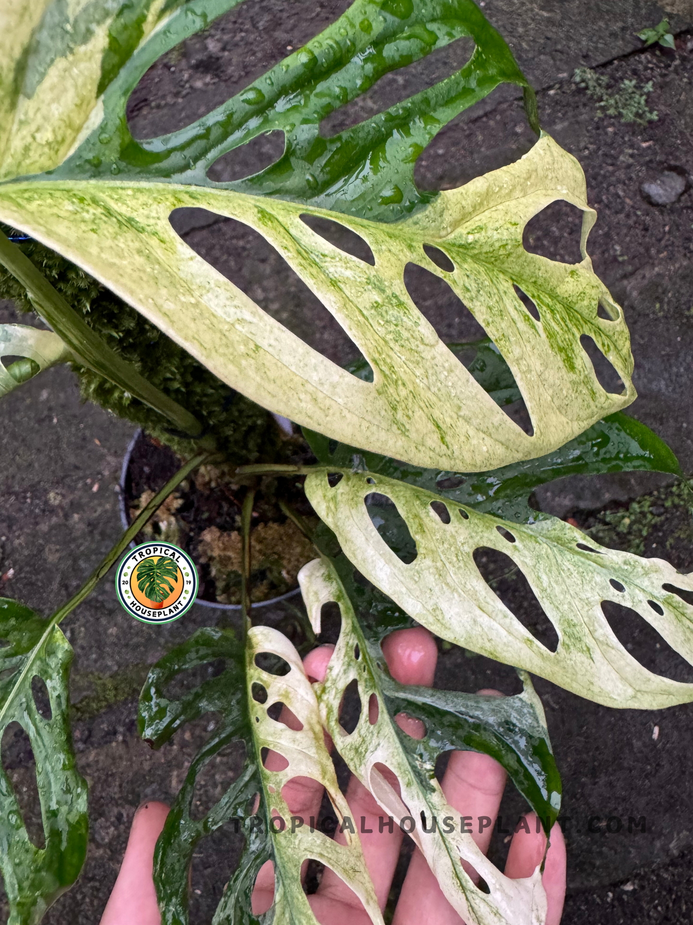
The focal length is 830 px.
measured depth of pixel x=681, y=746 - 39.2cm
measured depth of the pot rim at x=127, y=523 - 36.4cm
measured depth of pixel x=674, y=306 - 42.7cm
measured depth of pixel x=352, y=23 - 20.5cm
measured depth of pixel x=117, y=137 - 19.4cm
